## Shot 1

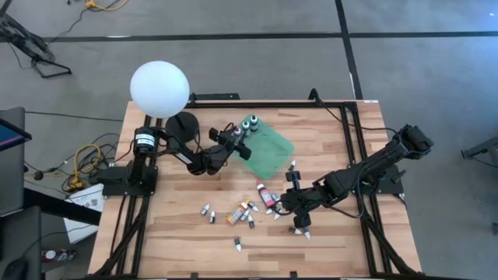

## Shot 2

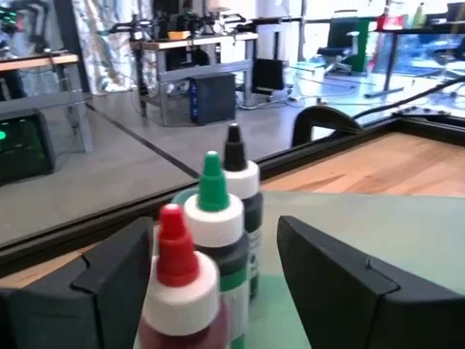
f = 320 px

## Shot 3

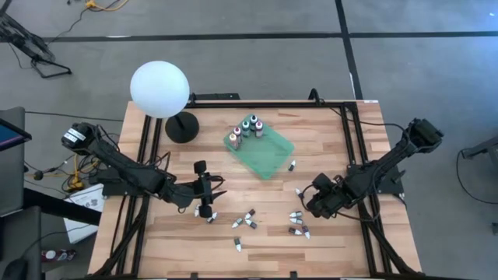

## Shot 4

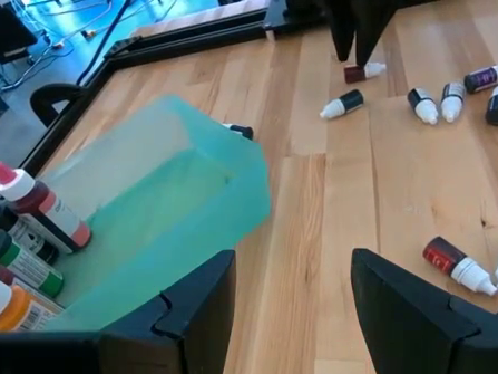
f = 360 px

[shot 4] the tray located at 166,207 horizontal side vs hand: Left
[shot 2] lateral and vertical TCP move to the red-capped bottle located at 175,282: Left 1.4 cm, then down 0.9 cm
